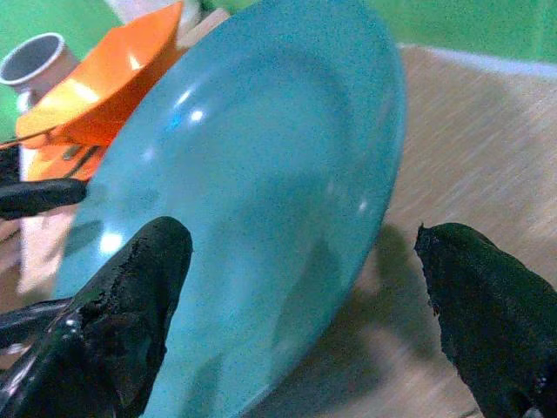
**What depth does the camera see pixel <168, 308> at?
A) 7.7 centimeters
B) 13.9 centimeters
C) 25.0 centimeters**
A)

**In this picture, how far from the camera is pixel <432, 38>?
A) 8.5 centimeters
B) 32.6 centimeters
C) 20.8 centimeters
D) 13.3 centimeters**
C)

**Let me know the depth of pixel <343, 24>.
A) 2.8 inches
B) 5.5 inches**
B)

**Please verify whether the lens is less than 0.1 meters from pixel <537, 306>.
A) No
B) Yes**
B)

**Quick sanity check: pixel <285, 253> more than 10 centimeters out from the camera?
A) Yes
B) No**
A)

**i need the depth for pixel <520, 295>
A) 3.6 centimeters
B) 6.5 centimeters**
B)

